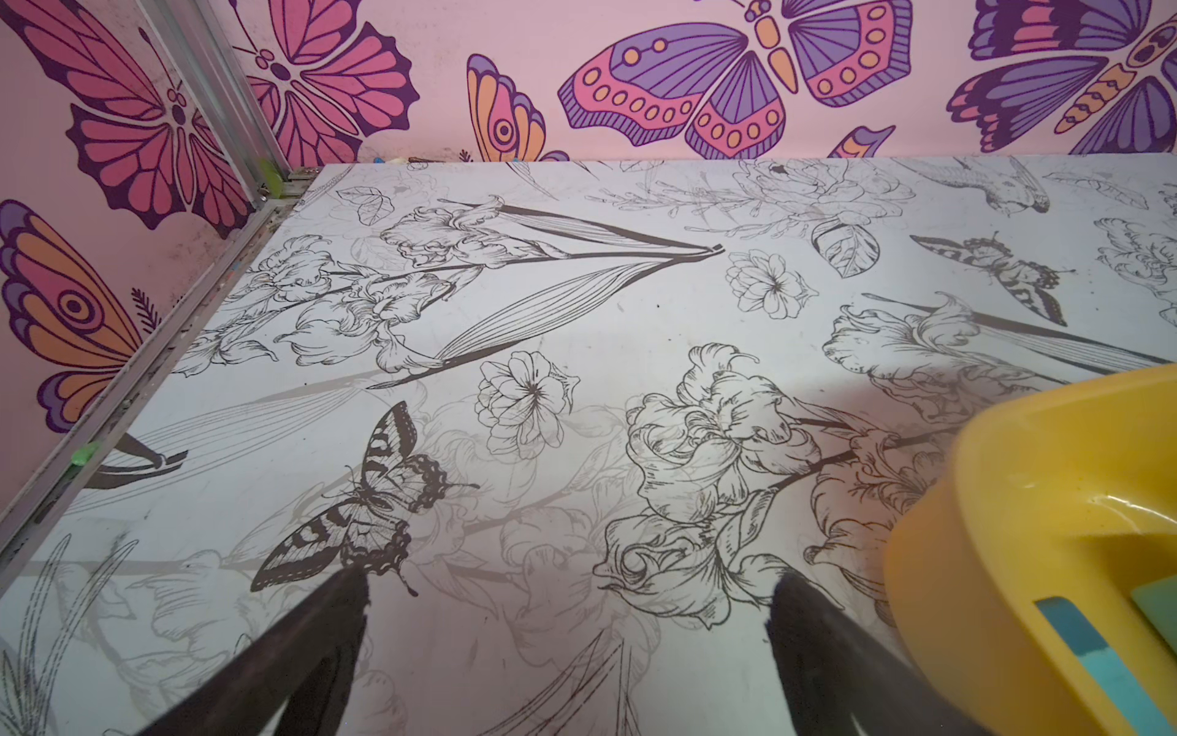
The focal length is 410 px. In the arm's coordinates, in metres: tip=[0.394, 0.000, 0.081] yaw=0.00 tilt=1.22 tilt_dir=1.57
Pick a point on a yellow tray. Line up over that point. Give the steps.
Yellow tray: pixel (1048, 512)
Going straight down, the gripper lands at: (580, 662)
Error right in the picture ≈ 0.199 m
Error up in the picture ≈ 0.046 m
Picture right, in the arm's axes = (cos(yaw), sin(yaw)) = (cos(0.00), sin(0.00)) = (1.000, 0.000)
Picture up, in the arm's axes = (-sin(yaw), cos(yaw)) = (0.000, 1.000)
Move = error right * picture right + error up * picture up = 0.199 * (1.000, 0.000) + 0.046 * (0.000, 1.000) = (0.199, 0.046) m
Goal = tip + move = (0.394, 0.000) + (0.199, 0.046) = (0.593, 0.046) m
Length of the move = sqrt(0.199^2 + 0.046^2) = 0.204 m
Lined up before moving (within 0.02 m)? 0.204 >= 0.02, so no
